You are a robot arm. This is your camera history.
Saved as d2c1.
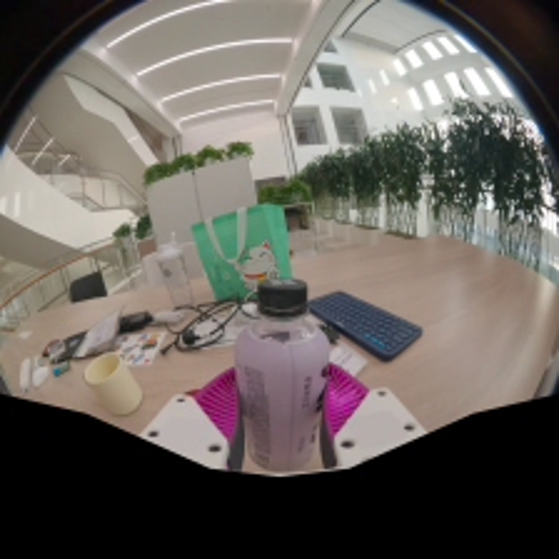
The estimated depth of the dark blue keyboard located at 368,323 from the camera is 42.2 cm.
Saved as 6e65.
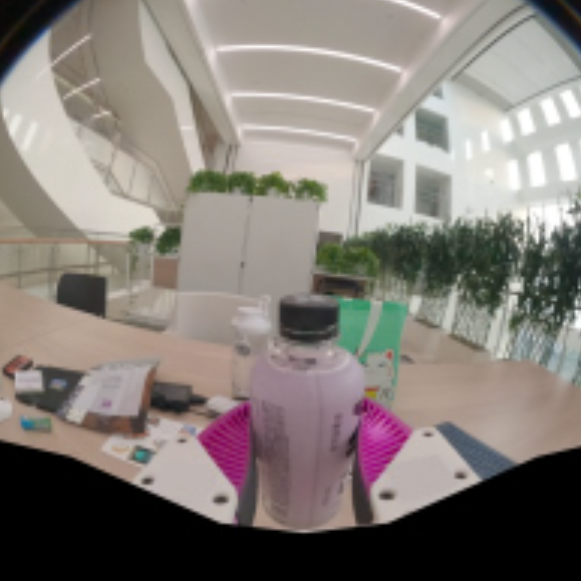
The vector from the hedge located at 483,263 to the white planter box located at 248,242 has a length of 270.3 cm.
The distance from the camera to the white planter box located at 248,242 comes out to 295.5 cm.
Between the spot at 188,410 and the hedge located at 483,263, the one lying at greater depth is the hedge located at 483,263.
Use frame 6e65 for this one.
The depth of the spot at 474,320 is 254.6 cm.
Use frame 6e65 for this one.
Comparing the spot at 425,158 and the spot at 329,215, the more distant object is the spot at 329,215.
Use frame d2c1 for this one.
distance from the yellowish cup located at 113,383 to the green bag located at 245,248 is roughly 48.3 cm
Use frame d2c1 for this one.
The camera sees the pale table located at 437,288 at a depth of 51.0 cm.
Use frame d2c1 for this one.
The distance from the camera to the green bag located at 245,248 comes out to 61.1 cm.
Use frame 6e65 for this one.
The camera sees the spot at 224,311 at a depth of 102.1 cm.
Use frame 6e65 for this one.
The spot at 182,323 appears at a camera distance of 98.7 cm.
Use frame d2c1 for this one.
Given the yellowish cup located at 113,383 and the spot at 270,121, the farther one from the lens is the spot at 270,121.
